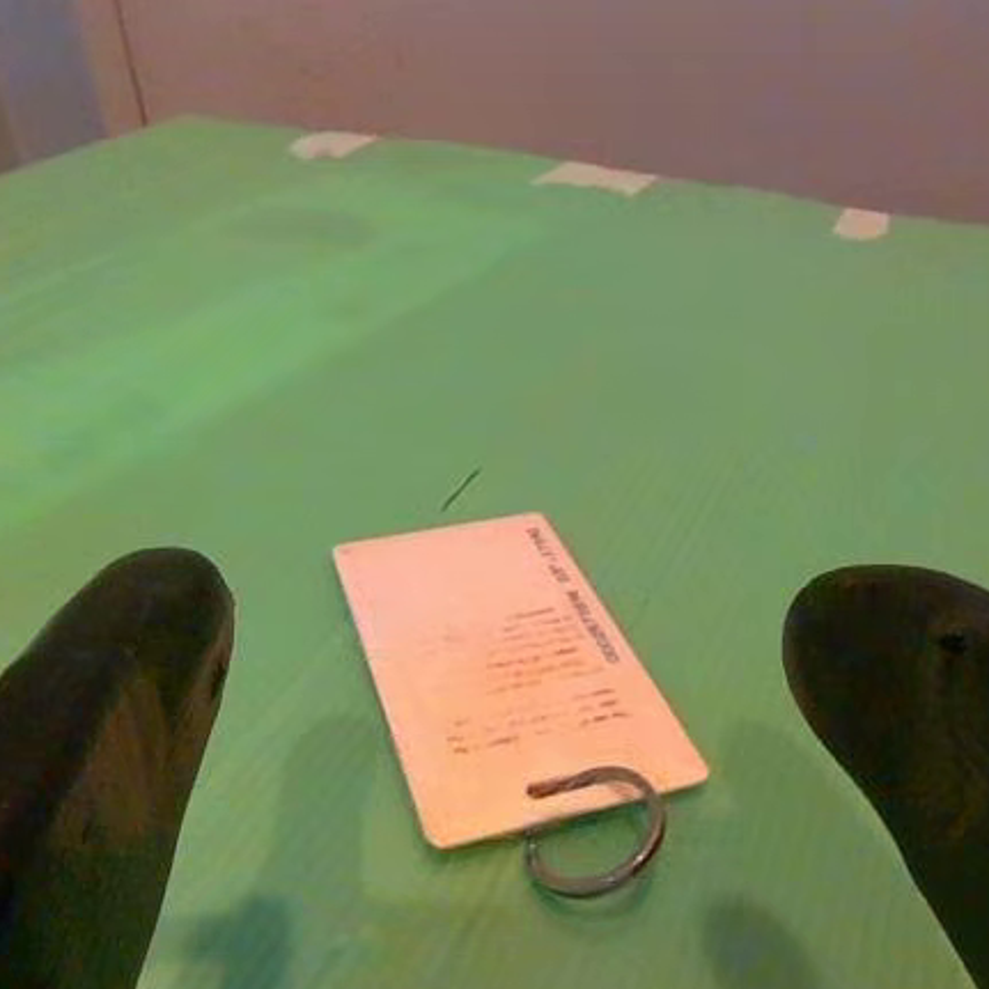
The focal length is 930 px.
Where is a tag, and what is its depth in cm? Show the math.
Location: (508, 675)
Opposite edges: (383, 708), (619, 632)
Size in the image = sqrt((619 - 383)^2 + (708 - 632)^2) = 248 px
Physical size ≈ 5.3 cm
Distance = focal length * physical size / size in the image = 930 * 5.3 / 248 = 19.9 cm
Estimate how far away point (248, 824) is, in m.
0.17
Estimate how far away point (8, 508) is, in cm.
24.3
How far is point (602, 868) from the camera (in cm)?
15.8
